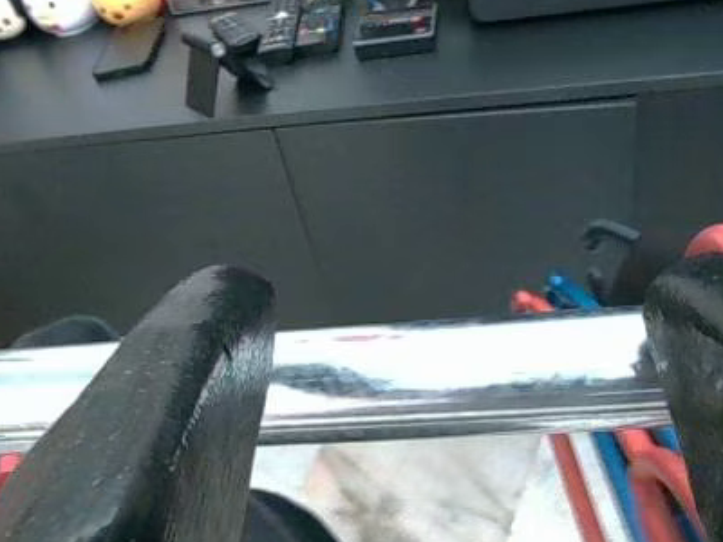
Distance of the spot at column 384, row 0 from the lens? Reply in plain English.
From where the picture was taken, the spot at column 384, row 0 is about 0.944 m away.
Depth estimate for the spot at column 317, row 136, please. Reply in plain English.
The spot at column 317, row 136 lies at roughly 0.816 m from the camera.
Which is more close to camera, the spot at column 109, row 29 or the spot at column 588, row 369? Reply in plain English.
Between the spot at column 109, row 29 and the spot at column 588, row 369, the one closer to the camera is the spot at column 588, row 369.
